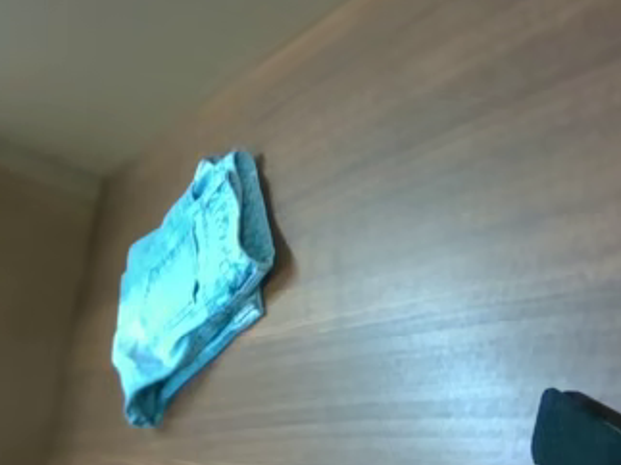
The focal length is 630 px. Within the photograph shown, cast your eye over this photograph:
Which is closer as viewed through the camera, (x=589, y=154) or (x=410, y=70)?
(x=589, y=154)

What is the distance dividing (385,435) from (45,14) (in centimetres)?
62.0

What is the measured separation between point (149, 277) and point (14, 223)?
393 millimetres

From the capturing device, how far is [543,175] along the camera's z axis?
458 mm

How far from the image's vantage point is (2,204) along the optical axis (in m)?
1.040

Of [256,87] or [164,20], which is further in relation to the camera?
[256,87]

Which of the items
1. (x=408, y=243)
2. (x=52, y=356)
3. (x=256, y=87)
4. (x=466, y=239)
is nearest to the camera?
(x=466, y=239)

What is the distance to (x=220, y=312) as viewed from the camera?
664 millimetres

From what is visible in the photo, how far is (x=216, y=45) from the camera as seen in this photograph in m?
0.786

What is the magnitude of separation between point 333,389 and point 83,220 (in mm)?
744

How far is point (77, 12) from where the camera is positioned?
2.382 feet

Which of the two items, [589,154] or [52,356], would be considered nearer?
[589,154]

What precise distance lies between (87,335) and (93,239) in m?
0.196

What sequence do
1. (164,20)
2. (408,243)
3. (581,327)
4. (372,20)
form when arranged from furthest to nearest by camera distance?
(164,20), (372,20), (408,243), (581,327)

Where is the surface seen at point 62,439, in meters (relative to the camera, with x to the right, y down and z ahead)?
(-0.383, 0.318, 0.949)

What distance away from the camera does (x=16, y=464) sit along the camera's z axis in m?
0.972

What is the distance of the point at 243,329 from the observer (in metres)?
0.673

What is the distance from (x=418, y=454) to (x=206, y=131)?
0.565 metres

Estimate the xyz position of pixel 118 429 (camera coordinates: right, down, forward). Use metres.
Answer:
(-0.256, 0.260, 0.823)

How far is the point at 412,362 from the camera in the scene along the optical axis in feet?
1.629

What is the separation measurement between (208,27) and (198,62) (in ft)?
0.240

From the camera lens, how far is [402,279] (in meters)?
0.527

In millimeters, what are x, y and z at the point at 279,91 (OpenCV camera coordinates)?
(-39, -175, 763)
